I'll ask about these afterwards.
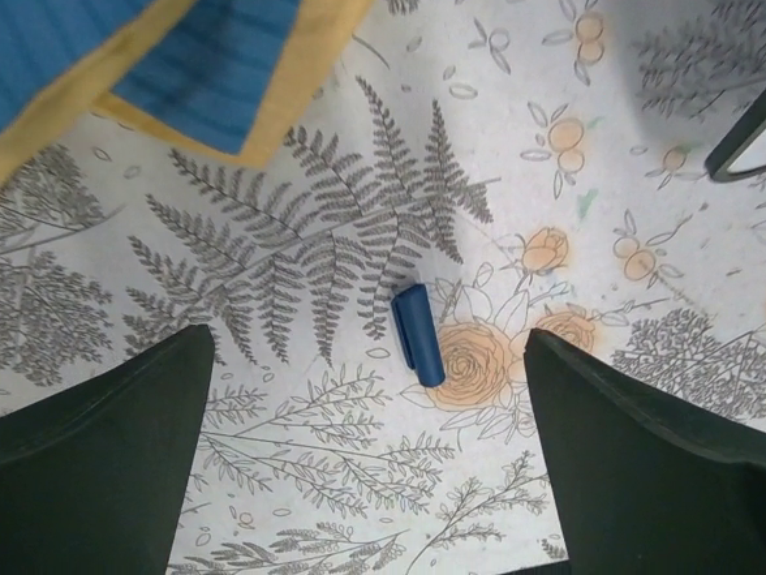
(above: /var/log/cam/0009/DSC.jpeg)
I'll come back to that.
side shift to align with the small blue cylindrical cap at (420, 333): 2 cm to the right
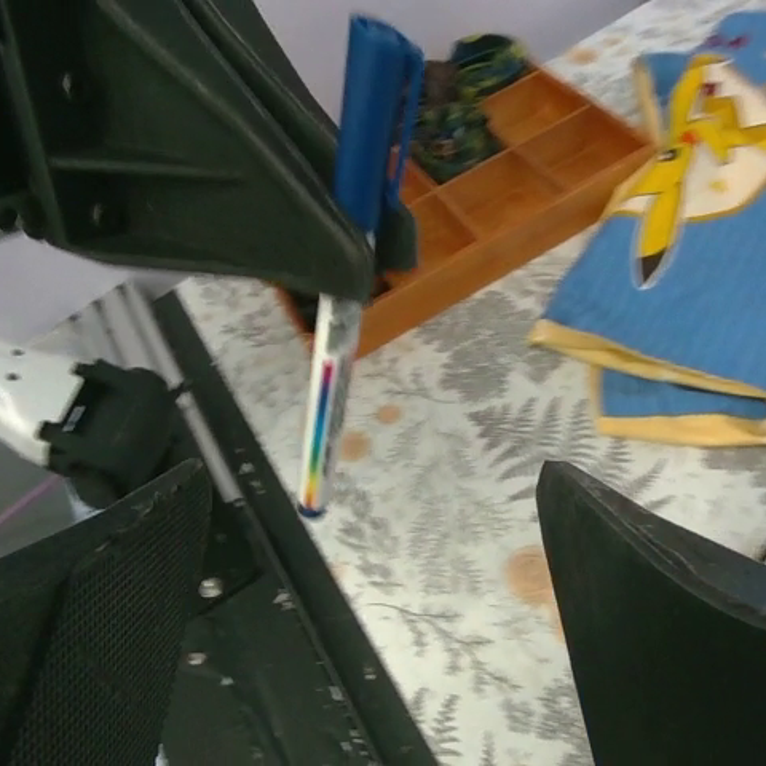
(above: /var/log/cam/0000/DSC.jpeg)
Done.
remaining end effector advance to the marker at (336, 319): 4 cm
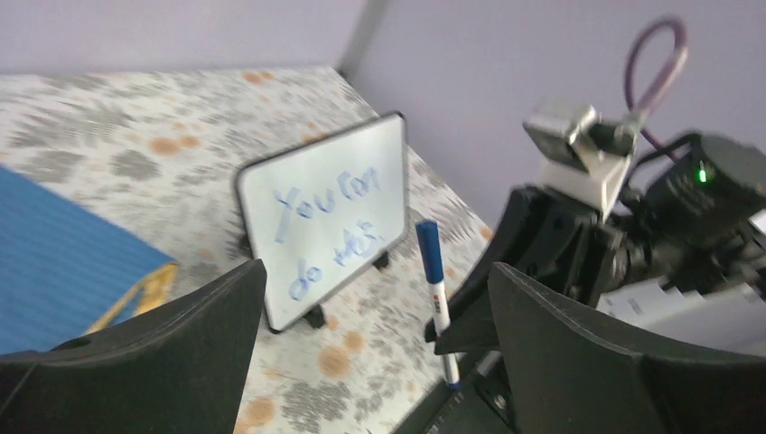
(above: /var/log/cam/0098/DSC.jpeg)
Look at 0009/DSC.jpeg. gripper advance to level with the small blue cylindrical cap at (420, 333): 4 cm
